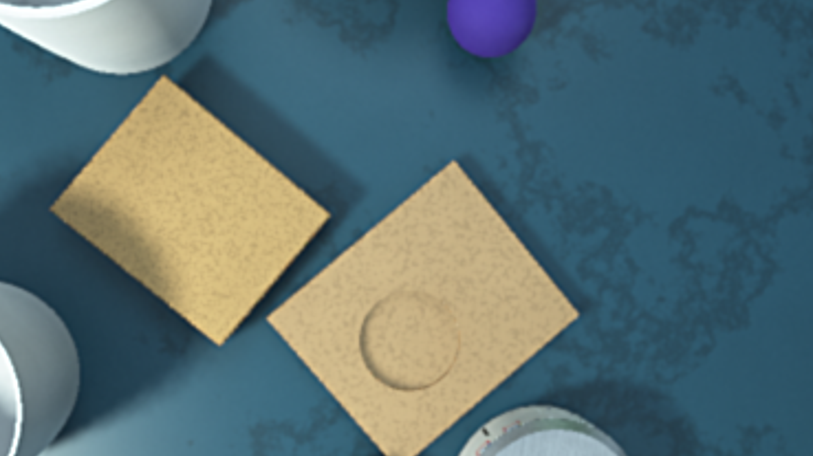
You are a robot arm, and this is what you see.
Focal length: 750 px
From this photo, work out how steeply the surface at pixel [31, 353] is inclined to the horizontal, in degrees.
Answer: 89 deg
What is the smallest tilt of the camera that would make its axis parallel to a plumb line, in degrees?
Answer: 6 deg
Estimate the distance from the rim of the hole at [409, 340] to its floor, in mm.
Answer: 4 mm
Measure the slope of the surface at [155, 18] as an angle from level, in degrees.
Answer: 88 deg
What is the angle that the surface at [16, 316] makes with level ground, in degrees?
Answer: 88 deg
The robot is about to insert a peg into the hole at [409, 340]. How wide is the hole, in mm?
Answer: 47 mm
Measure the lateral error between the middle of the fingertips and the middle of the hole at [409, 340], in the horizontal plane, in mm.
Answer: 32 mm
